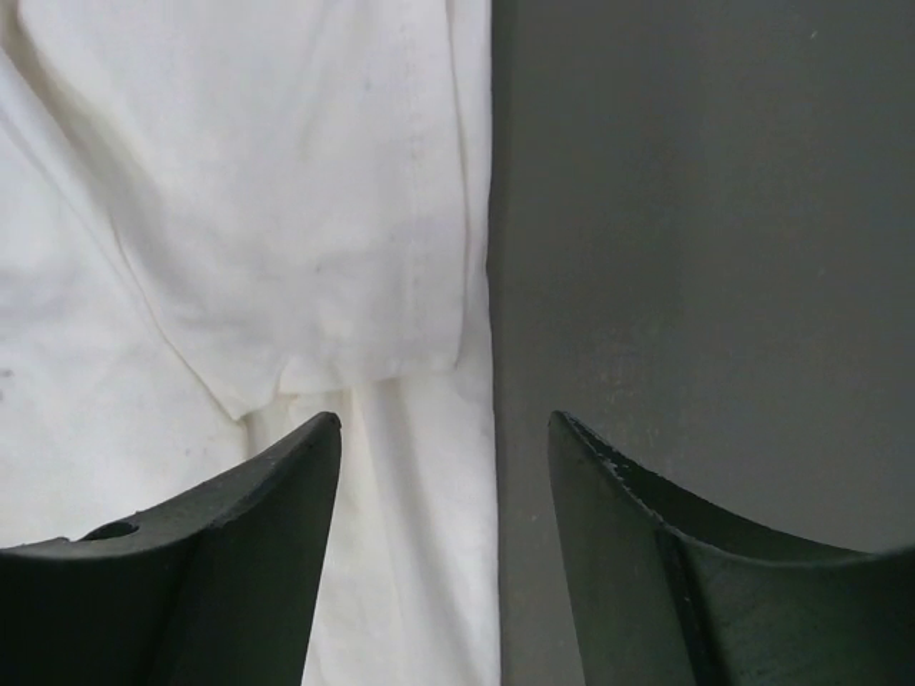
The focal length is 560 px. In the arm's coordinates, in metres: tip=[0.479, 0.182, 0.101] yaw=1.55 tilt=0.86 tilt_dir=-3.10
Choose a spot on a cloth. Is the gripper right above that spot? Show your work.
Cloth: pixel (243, 225)
Spot straight below the gripper: (458, 396)
Error right in the image ≈ -0.087 m
Error up in the image ≈ 0.067 m
Image right, in the arm's axes = (cos(yaw), sin(yaw)) = (cos(1.55), sin(1.55)) = (0.021, 1.000)
Image up, in the arm's axes = (-sin(yaw), cos(yaw)) = (-1.000, 0.021)
Move = error right × image right + error up × image up = -0.087 × (0.021, 1.000) + 0.067 × (-1.000, 0.021) = (-0.069, -0.086) m
New position = tip + move = (0.479, 0.182) + (-0.069, -0.086) = (0.410, 0.096) m
Distance to move = √((-0.069)² + (-0.086)²) = 0.110 m
Lined up (within 0.02 m)? 0.110 ≥ 0.02, so no
